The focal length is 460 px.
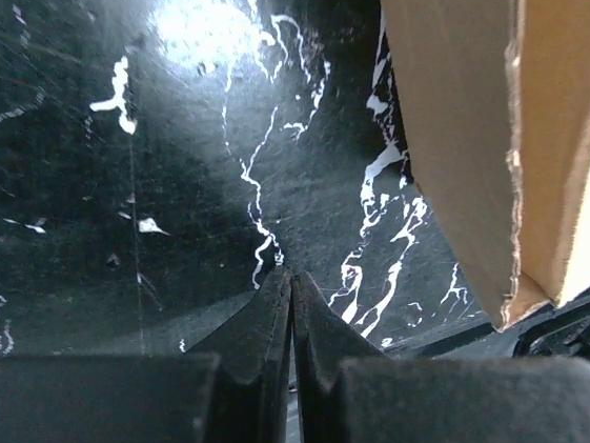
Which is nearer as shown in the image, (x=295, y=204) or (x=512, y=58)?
(x=512, y=58)

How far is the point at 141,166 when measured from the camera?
0.352 ft

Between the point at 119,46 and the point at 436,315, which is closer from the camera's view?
the point at 119,46

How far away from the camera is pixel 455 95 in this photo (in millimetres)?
94

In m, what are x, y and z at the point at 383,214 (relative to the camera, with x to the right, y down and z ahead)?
(0.031, -0.003, 0.160)

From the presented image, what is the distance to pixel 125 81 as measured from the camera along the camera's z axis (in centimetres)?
9.4

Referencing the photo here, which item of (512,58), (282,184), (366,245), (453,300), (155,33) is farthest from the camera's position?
(453,300)

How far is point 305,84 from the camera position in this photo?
115mm

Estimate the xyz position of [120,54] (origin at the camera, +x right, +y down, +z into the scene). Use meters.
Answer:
(-0.035, -0.033, 0.091)

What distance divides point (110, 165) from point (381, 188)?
0.279 ft

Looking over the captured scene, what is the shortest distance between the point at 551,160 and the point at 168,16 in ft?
0.256

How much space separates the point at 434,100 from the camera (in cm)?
10.6

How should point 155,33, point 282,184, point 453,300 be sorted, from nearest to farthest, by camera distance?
point 155,33, point 282,184, point 453,300

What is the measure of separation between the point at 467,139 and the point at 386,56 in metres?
0.038

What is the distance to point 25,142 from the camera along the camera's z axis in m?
0.092

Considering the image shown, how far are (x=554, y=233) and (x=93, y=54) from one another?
0.323 feet

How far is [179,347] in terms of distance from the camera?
150 millimetres

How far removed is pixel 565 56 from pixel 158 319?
12.2 centimetres

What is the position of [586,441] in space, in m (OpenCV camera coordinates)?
(0.019, 0.015, 0.029)

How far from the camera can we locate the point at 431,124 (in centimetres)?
11.4

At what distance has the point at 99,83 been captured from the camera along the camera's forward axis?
0.092 meters

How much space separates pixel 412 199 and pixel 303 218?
0.045m

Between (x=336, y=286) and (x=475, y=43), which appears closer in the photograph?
(x=475, y=43)
